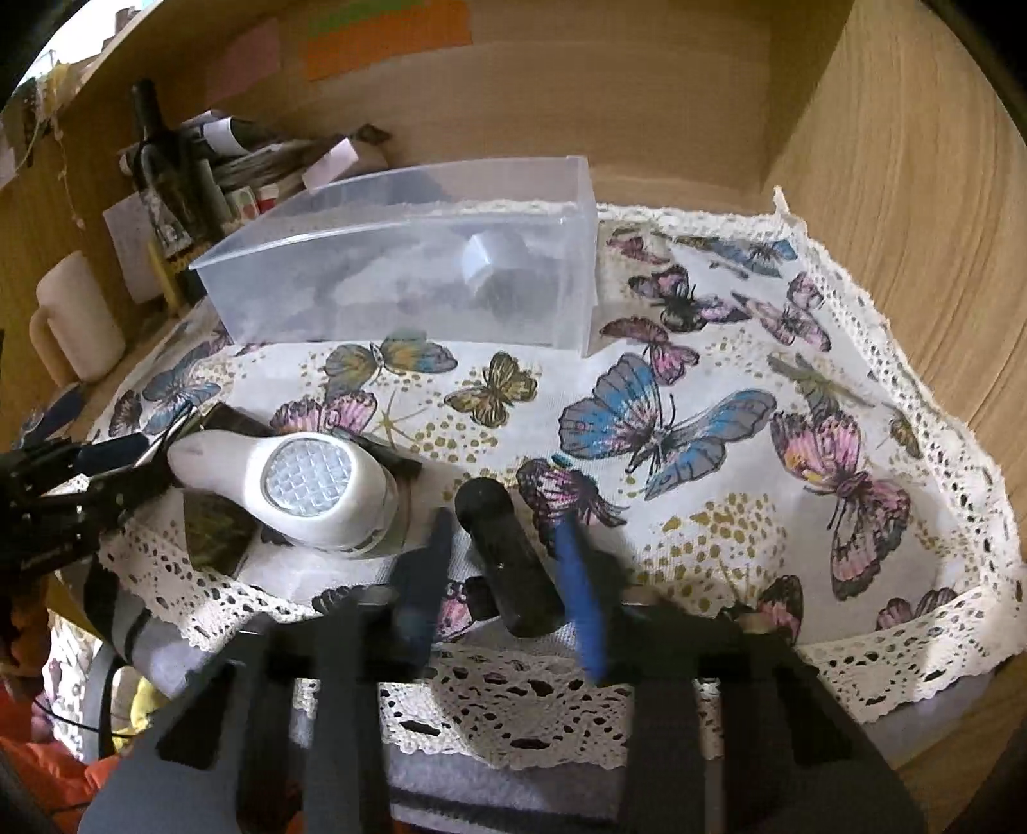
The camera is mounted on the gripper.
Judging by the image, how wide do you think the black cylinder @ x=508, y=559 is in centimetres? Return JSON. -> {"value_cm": 1.6}
